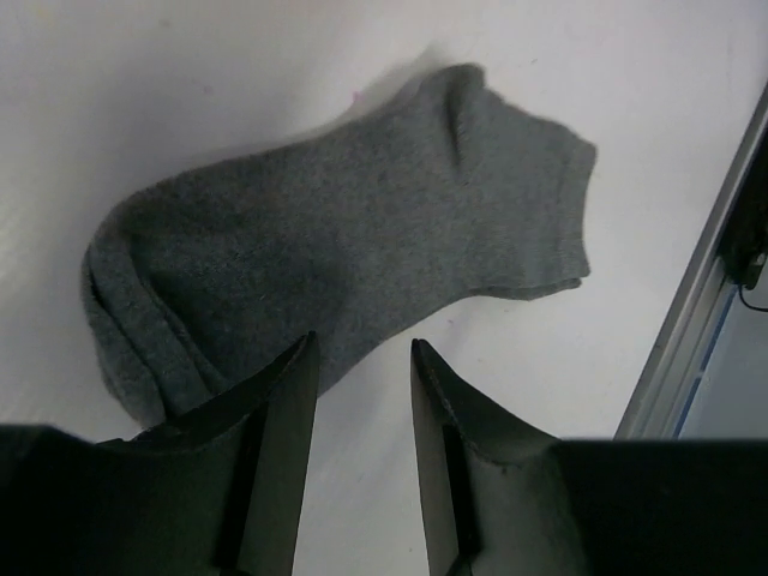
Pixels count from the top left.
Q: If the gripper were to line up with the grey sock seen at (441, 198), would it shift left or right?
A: right
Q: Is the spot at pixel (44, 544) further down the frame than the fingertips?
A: yes
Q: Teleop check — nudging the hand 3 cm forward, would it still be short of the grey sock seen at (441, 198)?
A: yes
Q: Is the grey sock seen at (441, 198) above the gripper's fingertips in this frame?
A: yes
